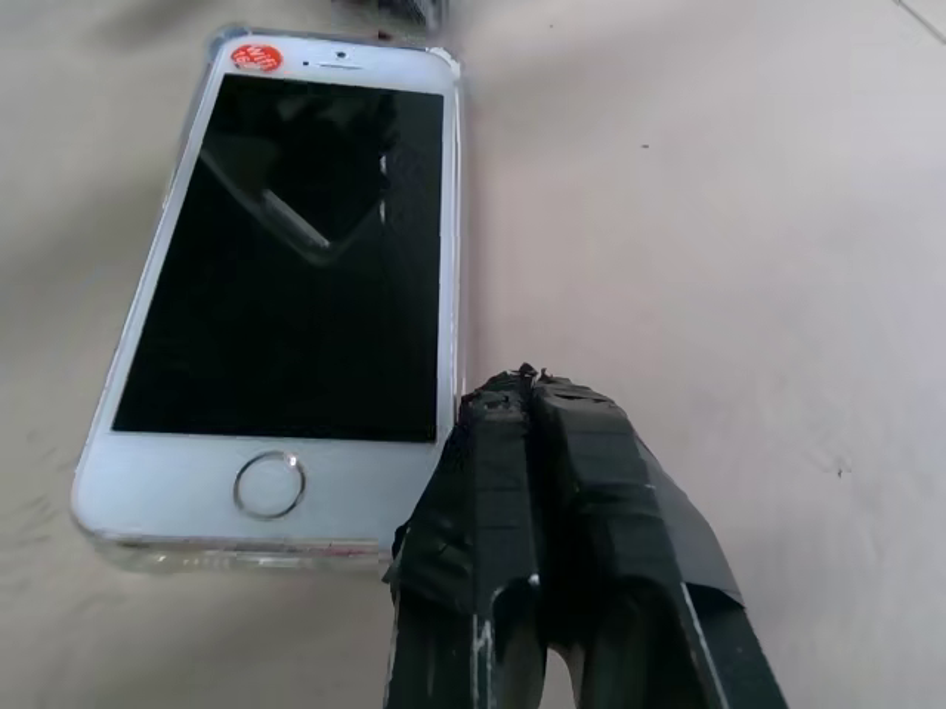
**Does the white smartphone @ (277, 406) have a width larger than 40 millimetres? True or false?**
True

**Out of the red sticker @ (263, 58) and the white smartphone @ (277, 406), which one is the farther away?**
red sticker

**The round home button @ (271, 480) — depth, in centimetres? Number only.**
9.5

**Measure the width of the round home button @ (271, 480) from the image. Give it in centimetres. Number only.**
1.1

